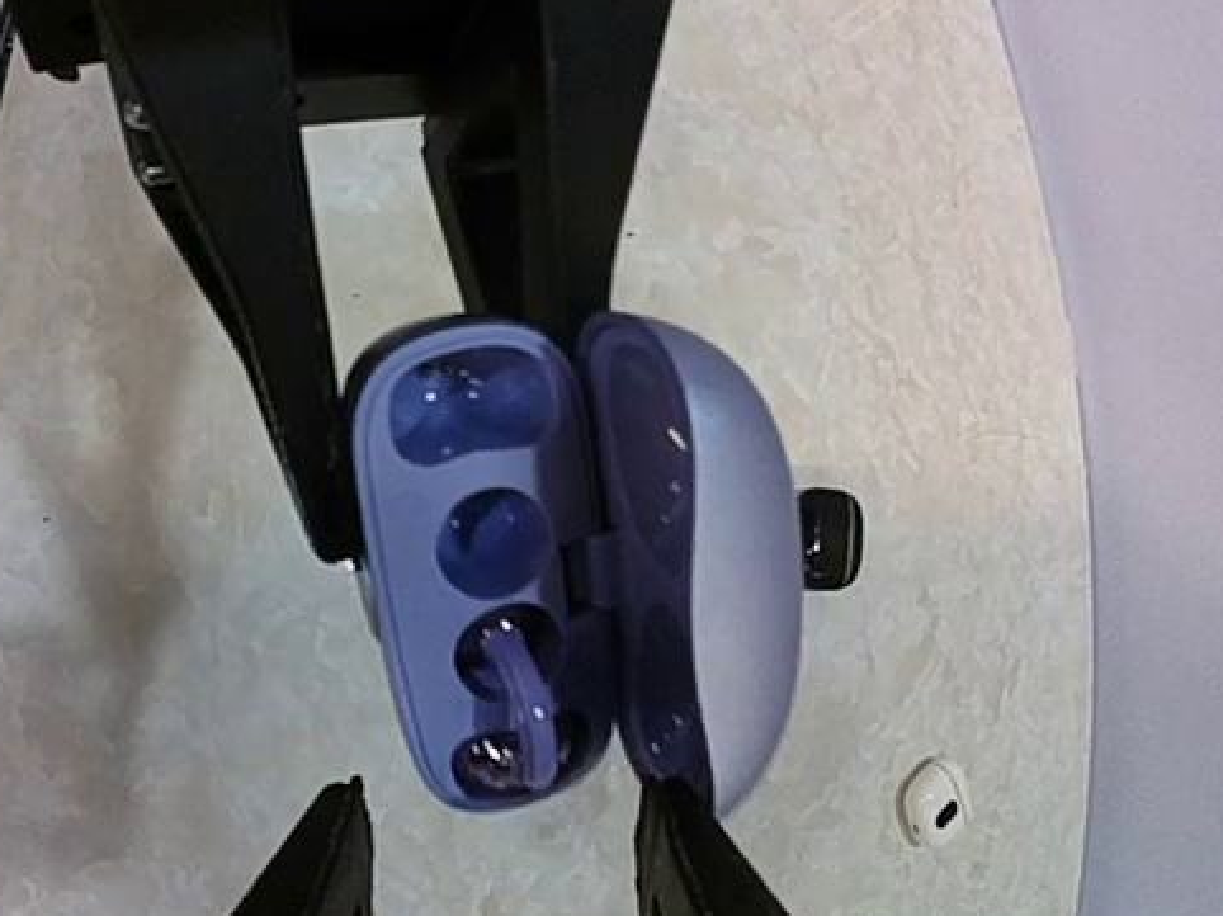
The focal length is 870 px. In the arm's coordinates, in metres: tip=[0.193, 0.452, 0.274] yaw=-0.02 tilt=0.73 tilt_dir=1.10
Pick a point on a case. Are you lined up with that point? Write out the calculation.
Case: pixel (468, 534)
Where the gripper would land if lowered vertically: (489, 810)
Offset right in the picture: about -0.005 m
Offset up in the picture: about 0.035 m
Picture right, in the arm's axes = (cos(yaw), sin(yaw)) = (cos(-0.02), sin(-0.02)) = (1.000, -0.020)
Picture up, in the arm's axes = (-sin(yaw), cos(yaw)) = (0.020, 1.000)
Move = offset right * picture right + offset up * picture up = -0.005 * (1.000, -0.020) + 0.035 * (0.020, 1.000) = (-0.004, 0.035) m
Goal = tip + move = (0.193, 0.452) + (-0.004, 0.035) = (0.189, 0.487) m
Distance to move = sqrt((-0.004)^2 + 0.035^2) = 0.035 m
Lined up (within 0.02 m)? 0.035 >= 0.02, so no
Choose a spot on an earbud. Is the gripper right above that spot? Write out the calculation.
Earbud: pixel (529, 716)
Where the gripper would land if lowered vertically: (489, 810)
Offset right in the picture: about 0.002 m
Offset up in the picture: about 0.013 m
Picture right, in the arm's axes = (cos(yaw), sin(yaw)) = (cos(-0.02), sin(-0.02)) = (1.000, -0.020)
Picture up, in the arm's axes = (-sin(yaw), cos(yaw)) = (0.020, 1.000)
Move = offset right * picture right + offset up * picture up = 0.002 * (1.000, -0.020) + 0.013 * (0.020, 1.000) = (0.002, 0.013) m
Goal = tip + move = (0.193, 0.452) + (0.002, 0.013) = (0.195, 0.465) m
Distance to move = sqrt(0.002^2 + 0.013^2) = 0.013 m
Lined up (within 0.02 m)? 0.013 < 0.02, so yes
